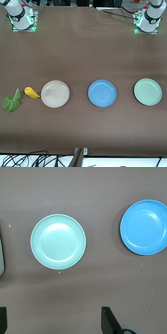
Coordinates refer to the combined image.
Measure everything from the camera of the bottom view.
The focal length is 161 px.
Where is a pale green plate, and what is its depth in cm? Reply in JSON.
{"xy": [58, 241], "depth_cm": 58.8}
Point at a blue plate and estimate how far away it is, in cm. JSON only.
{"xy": [147, 227], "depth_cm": 58.2}
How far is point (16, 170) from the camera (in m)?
0.564
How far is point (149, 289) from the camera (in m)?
0.622
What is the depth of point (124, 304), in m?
0.628
